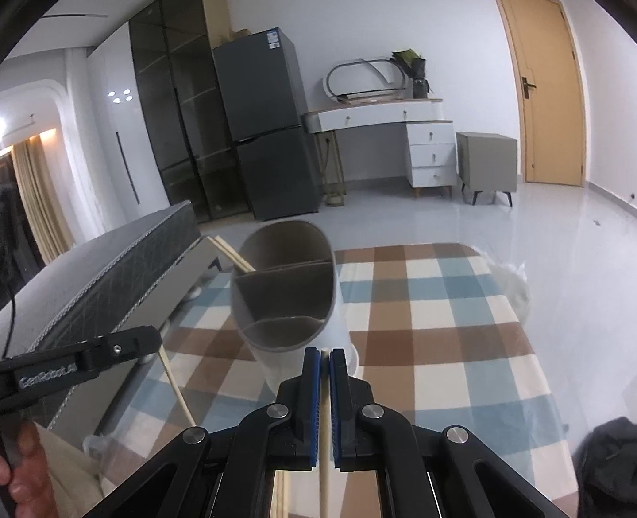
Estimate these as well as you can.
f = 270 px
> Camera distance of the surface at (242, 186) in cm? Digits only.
200
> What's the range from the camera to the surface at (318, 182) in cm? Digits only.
203
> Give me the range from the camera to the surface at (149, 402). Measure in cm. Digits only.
31
